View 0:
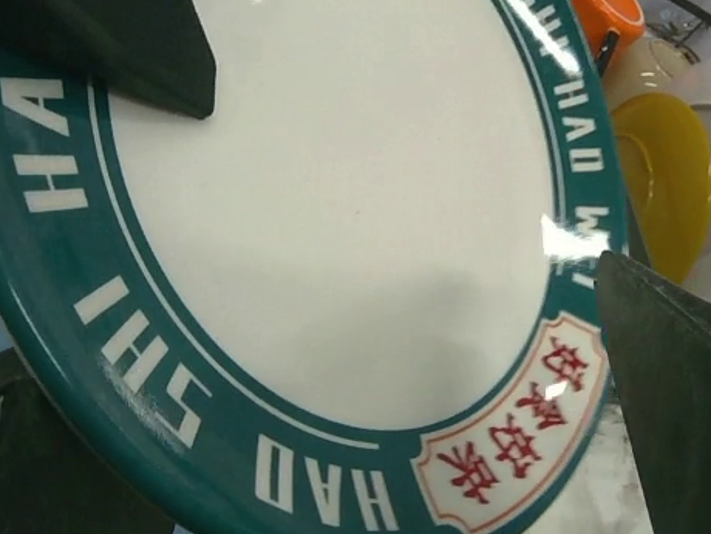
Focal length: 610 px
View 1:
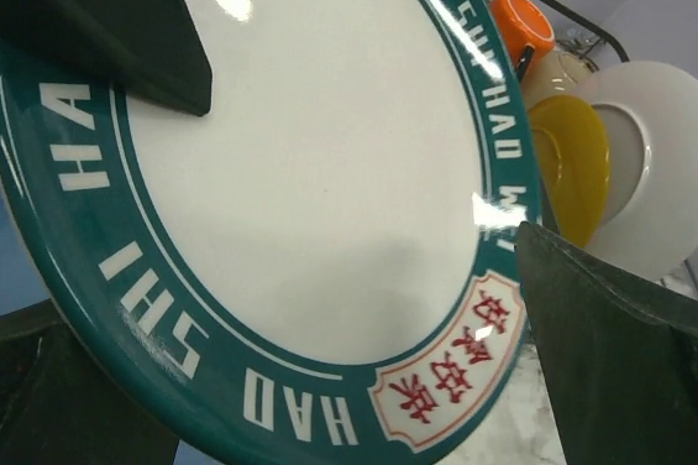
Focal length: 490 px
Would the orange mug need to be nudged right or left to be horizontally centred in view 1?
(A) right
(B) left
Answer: B
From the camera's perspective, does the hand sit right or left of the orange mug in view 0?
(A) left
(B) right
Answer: A
